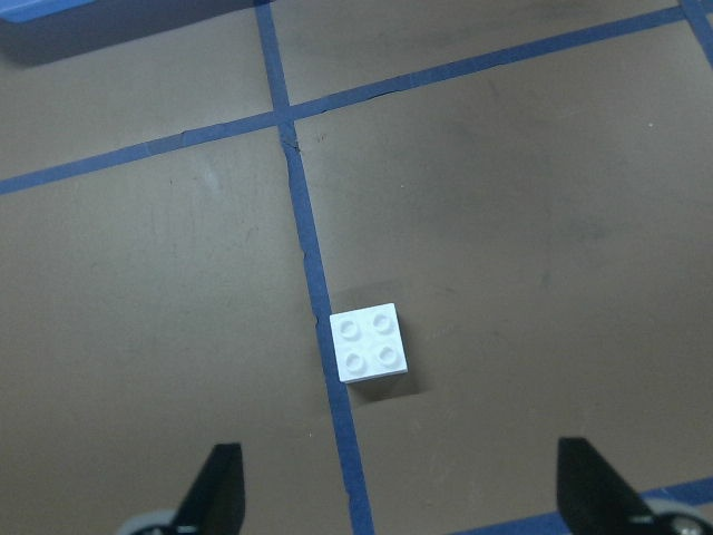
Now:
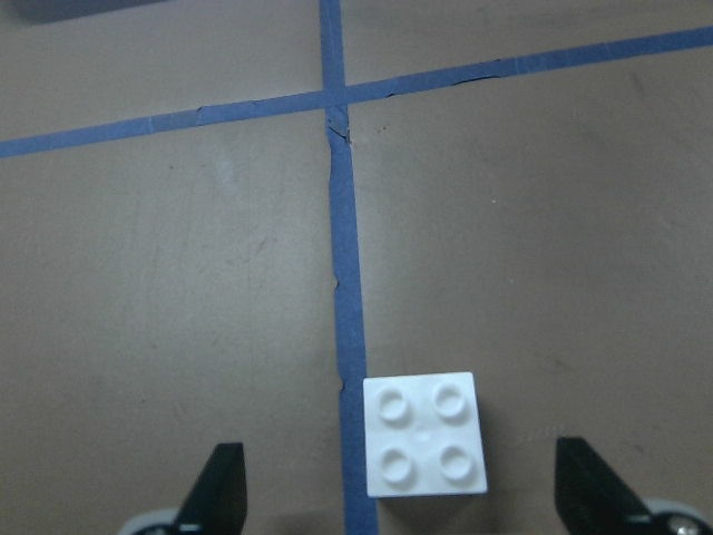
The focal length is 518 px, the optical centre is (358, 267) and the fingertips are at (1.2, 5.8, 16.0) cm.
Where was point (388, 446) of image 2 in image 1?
[349, 352]
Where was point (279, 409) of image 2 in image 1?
[278, 341]
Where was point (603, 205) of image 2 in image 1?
[472, 182]
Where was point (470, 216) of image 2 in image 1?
[387, 198]
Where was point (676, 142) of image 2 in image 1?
[519, 132]
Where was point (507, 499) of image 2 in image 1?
[422, 372]
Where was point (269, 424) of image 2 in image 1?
[273, 351]
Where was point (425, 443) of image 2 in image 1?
[369, 347]
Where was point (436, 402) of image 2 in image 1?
[374, 324]
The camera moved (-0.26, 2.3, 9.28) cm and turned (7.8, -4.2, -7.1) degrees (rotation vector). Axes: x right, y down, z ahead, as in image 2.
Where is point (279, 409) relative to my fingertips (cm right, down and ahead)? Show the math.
In image 1: (278, 341)
Lens distortion: small
With the camera's turn undone = (278, 341) rotated by (-7.8, 4.2, 7.1) degrees = (302, 405)
Disparity in x = 302 - 279 = 23 px
Pixels from centre = 302 - 358 = -56 px
Depth = (focal length * move right - pixels from centre * move ahead) / disparity = (518 * (-0.26) - (-56) * 9.28) / 23 = (-134.68 - (-519.68)) / 23 = 385 / 23 = 16.7 cm
Right of the camera = (x - centre x) * depth / focal length = (279 - 358) * 16.7 / 518 = -2.5 cm
Down from the camera = (y - centre y) * depth / focal length = (409 - 267) * 16.7 / 518 = 4.6 cm
From the fingertips = (right, down, depth) - fingertips = (-2.5, 4.6, 16.7) - (1.2, 5.8, 16.0) = (-3.7, -1.2, 0.7) cm
Between the fingers? maybe
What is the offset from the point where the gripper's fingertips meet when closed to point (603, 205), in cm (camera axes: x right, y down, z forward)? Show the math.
In image 1: (472, 182)
Lens distortion: small
With the camera's turn undone = (472, 182) rotated by (-7.8, 4.2, 7.1) degrees = (516, 269)
Disparity in x = 516 - 603 = -87 px
Pixels from centre = 516 - 358 = 158 px
Depth = (focal length * move right - pixels from centre * move ahead) / disparity = (518 * (-0.26) - 158 * 9.28) / (-87) = (-134.68 - 1466.24) / (-87) = -1600.92 / (-87) = 18.4 cm
Right of the camera = (x - centre x) * depth / focal length = (603 - 358) * 18.4 / 518 = 8.7 cm
Down from the camera = (y - centre y) * depth / focal length = (205 - 267) * 18.4 / 518 = -2.2 cm
From the fingertips = (right, down, depth) - fingertips = (8.7, -2.2, 18.4) - (1.2, 5.8, 16.0) = (7.5, -8.0, 2.4) cm
Between the fingers? no
